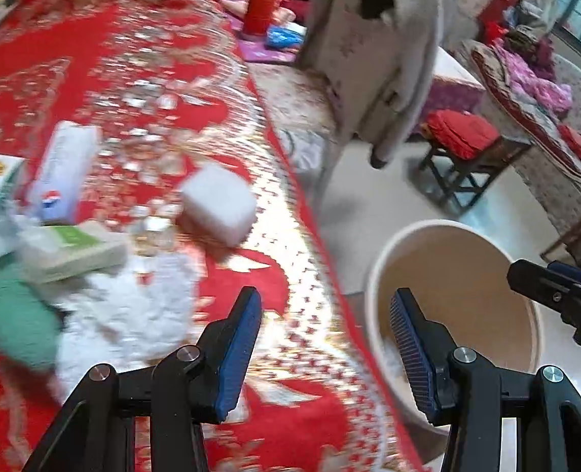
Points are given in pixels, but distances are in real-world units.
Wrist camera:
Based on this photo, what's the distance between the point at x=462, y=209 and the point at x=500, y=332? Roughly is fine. 124 centimetres
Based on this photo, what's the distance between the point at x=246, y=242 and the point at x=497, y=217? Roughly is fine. 170 centimetres
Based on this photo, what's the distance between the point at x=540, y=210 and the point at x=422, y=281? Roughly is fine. 189 centimetres
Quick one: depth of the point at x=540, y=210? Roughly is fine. 161 centimetres
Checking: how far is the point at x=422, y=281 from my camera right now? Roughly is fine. 45 centimetres
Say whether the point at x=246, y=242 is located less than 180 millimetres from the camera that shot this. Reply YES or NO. NO
